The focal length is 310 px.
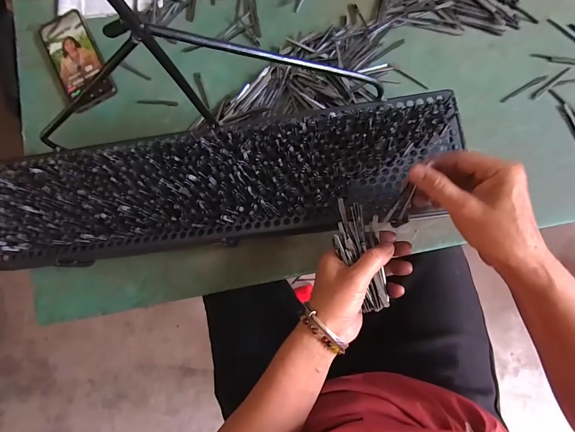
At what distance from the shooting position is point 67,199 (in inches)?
15.49

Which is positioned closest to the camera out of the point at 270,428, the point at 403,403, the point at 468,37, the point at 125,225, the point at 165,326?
the point at 270,428

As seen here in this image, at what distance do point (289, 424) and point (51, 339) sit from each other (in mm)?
1192

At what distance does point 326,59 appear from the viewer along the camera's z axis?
459 mm

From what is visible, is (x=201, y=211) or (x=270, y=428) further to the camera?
(x=201, y=211)

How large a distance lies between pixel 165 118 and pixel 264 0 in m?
0.243

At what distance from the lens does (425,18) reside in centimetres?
45.6

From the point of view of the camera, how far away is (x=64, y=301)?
46.3 cm

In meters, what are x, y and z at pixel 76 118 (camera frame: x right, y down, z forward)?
(-0.326, -0.150, 0.499)

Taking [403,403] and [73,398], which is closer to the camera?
[403,403]

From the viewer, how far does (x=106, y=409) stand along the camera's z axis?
109.5 cm

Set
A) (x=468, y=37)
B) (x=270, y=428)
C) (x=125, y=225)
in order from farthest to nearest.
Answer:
(x=468, y=37), (x=125, y=225), (x=270, y=428)

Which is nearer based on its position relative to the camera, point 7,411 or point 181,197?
point 181,197

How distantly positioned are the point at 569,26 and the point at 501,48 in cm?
9.8

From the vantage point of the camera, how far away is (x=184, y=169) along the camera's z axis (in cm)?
37.8

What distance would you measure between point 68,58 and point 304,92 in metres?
0.388

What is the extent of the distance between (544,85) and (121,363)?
1.348 m

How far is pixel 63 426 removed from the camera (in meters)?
1.069

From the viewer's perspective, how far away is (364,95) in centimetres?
43.8

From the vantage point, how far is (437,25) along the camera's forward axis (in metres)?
0.453

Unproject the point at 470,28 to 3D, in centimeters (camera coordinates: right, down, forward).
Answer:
(26.3, -26.8, 44.3)

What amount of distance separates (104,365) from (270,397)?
1.099 metres

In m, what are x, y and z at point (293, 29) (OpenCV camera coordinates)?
(0.009, -0.284, 0.484)
